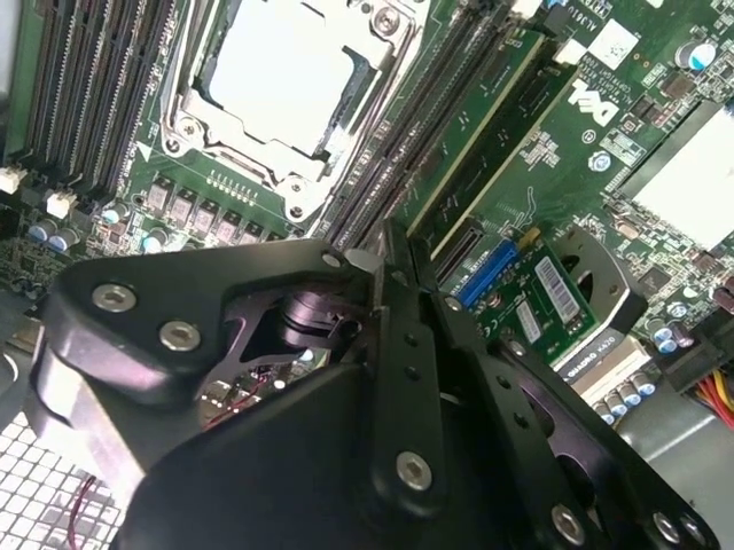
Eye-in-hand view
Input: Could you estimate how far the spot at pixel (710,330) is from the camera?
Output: About 208 millimeters.
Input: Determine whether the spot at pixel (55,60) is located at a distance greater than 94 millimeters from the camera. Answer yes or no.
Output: yes
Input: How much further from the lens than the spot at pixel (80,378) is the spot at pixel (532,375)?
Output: It's 46 millimeters deeper.
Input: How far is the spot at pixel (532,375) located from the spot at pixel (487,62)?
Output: Approximately 110 millimeters.
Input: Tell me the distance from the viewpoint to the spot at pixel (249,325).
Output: Estimated at 102 millimeters.
